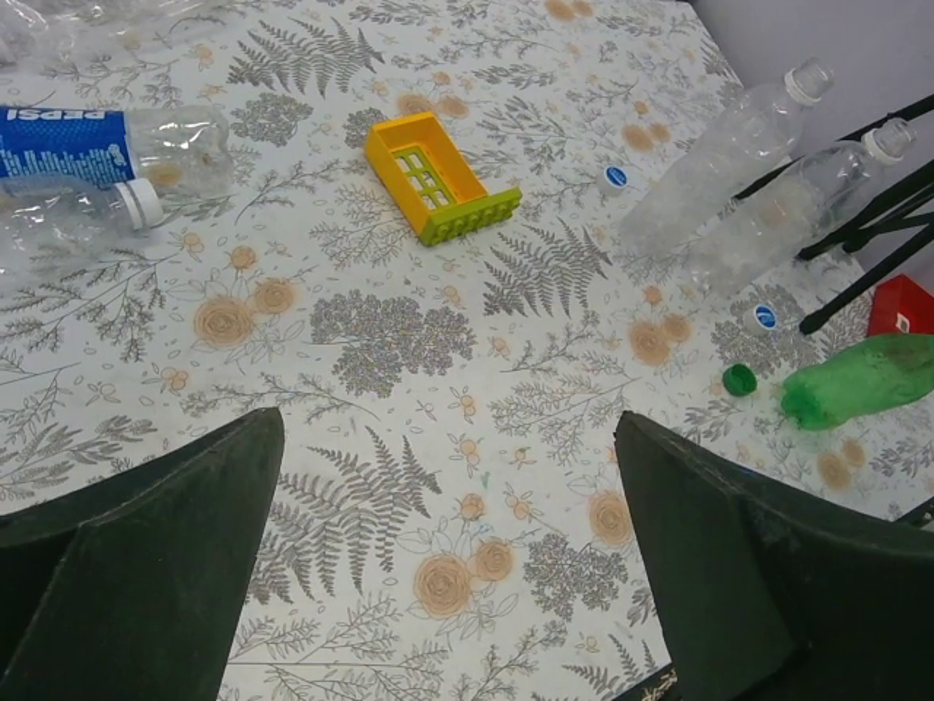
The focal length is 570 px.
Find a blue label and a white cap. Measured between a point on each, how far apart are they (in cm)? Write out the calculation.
Blue label: at (73, 142), depth ≈ 36.0 cm
White cap: at (137, 193), depth ≈ 37.4 cm
Gap in the image plane ≈ 4.4 cm
Depth gap = 37.4 - 36.0 = 1.4 cm
Total distance = sqrt(gap in the image plane^2 + depth gap^2) = sqrt(4.4^2 + 1.4^2) = 4.6 cm
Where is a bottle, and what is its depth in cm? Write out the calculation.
Position in the image: (883, 373)
Opposite edges: (849, 348), (870, 413)
Size in pixels = sqrt((870 - 849)^2 + (413 - 348)^2) = 68 px
Actual size ≈ 6.1 cm
Depth = focal length * actual size / size in pixels = 570 * 6.1 / 68 = 51.1 cm
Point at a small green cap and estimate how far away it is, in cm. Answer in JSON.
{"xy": [740, 383], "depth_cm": 54.3}
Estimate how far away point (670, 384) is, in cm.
51.9
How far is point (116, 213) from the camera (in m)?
0.403
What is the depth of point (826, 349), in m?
0.611
